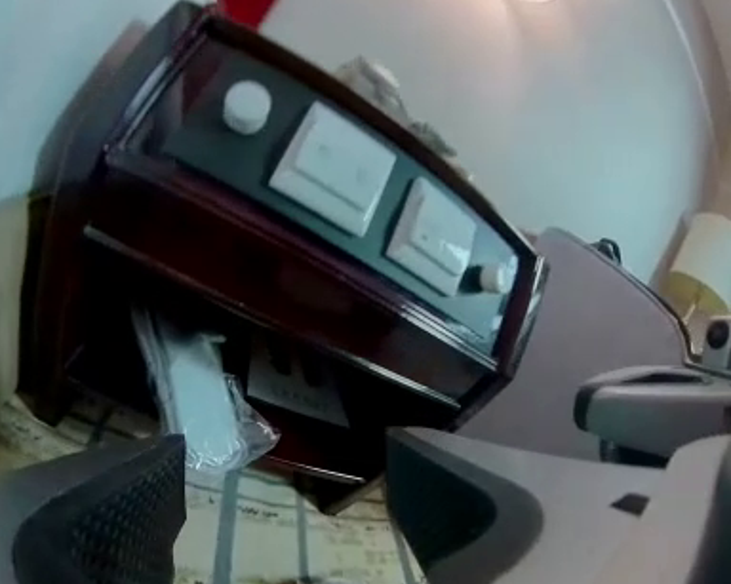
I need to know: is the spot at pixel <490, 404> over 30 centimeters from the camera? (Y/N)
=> Y
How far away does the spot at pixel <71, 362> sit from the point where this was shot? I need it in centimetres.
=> 21.1
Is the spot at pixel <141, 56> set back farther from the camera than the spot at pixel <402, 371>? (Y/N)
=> N
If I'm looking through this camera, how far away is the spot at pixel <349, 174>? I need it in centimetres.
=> 22.9
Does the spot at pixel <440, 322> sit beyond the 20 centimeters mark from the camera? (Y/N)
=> Y
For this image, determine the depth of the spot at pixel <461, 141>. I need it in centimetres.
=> 74.1
